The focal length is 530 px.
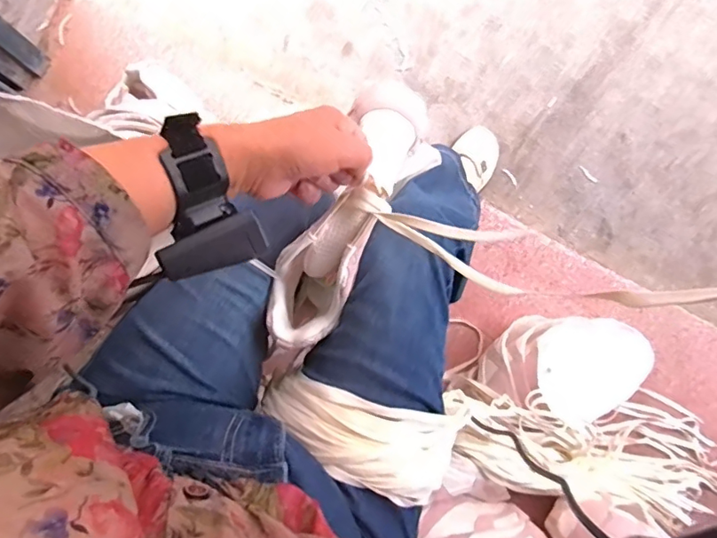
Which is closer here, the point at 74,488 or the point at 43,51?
the point at 74,488

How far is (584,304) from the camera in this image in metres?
0.92

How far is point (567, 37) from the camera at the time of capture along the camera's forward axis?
101.5 centimetres

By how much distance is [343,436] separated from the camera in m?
0.44

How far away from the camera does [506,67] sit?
1.00 m

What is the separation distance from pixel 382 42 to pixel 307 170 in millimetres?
728

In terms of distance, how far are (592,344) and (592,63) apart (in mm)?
553

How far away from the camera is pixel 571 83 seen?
100.1cm

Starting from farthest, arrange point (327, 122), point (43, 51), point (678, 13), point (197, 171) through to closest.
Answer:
point (678, 13), point (43, 51), point (327, 122), point (197, 171)

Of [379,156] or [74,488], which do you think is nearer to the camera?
[74,488]

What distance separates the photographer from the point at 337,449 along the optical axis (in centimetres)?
43.7

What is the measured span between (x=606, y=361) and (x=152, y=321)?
26.37 inches

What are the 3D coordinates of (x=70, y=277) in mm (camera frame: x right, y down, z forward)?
(-154, 5, 282)

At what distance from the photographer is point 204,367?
18.25 inches

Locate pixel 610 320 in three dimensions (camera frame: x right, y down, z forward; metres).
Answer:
(0.433, 0.087, 0.900)

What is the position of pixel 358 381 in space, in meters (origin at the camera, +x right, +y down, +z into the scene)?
(0.000, 0.098, 0.459)

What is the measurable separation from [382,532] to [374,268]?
8.78 inches

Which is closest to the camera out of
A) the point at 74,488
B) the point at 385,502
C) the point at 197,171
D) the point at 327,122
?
the point at 74,488

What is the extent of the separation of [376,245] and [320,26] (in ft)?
2.23

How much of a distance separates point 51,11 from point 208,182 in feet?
2.85

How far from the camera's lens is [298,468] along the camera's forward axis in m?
0.38

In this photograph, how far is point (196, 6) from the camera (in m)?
0.99

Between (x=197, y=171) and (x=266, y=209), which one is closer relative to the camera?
(x=197, y=171)
